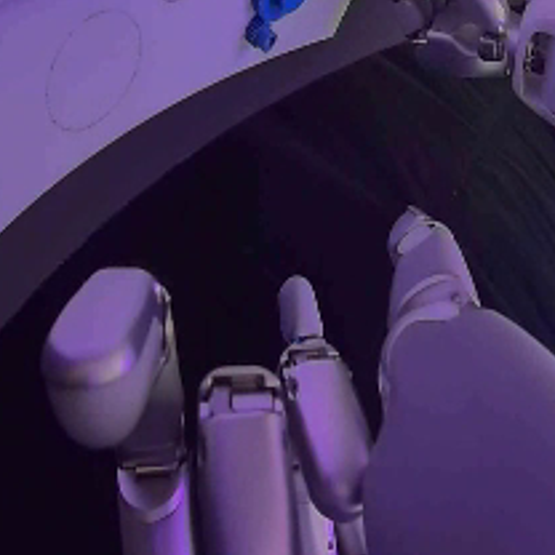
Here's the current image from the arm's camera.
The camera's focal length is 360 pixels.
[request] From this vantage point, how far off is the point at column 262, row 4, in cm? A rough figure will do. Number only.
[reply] 26
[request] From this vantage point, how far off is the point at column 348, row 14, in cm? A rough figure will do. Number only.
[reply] 43
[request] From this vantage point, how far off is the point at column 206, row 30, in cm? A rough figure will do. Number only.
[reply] 25
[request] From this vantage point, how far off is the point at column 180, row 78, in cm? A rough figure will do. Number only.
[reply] 27
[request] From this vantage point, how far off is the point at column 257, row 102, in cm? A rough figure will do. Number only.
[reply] 43
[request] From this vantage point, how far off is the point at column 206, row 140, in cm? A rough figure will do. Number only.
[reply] 39
